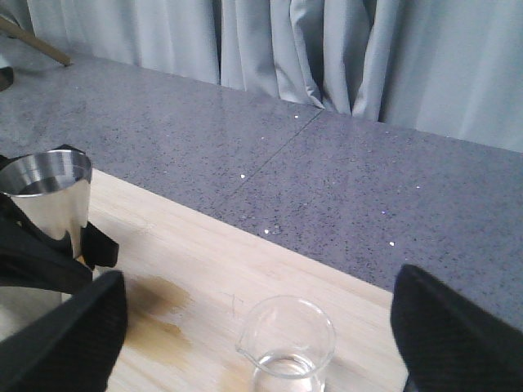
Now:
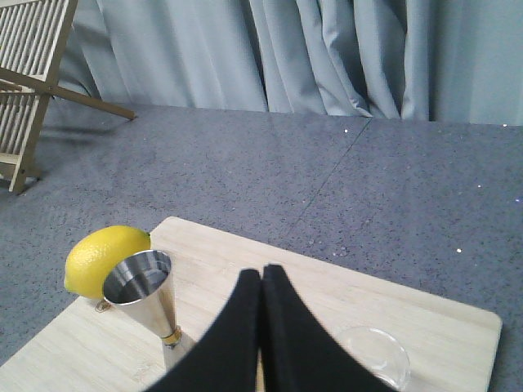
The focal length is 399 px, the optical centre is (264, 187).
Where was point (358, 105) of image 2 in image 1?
[312, 94]
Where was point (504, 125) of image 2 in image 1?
[447, 136]
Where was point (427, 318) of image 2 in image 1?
[354, 303]
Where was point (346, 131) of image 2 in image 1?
[296, 117]
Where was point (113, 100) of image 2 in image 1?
[48, 40]
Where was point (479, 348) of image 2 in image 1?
hidden
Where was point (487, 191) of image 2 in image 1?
[424, 193]
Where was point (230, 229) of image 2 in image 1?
[157, 191]
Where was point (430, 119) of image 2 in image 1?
[379, 120]
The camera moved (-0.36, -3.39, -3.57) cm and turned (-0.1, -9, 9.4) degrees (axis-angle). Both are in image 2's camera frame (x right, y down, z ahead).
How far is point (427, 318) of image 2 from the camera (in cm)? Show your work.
In image 1: (354, 303)
Lens distortion: small
With the camera's turn undone = (354, 303) rotated by (0.1, 9, -9.4) degrees = (442, 286)
Parallax in y = 286 - 318 = -32 px
Pixels from centre = 286 - 187 = 99 px
Depth = (focal length · move down - pixels from centre · move ahead) / parallax = (399 · (-3.39) - 99 · (-3.57)) / (-32) = (-1352.61 - (-353.43)) / (-32) = -999.18 / (-32) = 31.2 cm
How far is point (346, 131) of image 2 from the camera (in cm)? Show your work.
In image 1: (296, 117)
Lens distortion: small
With the camera's turn undone = (296, 117) rotated by (0.1, 9, -9.4) degrees = (348, 105)
Parallax in y = 105 - 131 = -26 px
Pixels from centre = 105 - 187 = -82 px
Depth = (focal length · move down - pixels from centre · move ahead) / parallax = (399 · (-3.39) - (-82) · (-3.57)) / (-26) = (-1352.61 - 292.74) / (-26) = -1645.35 / (-26) = 63.3 cm
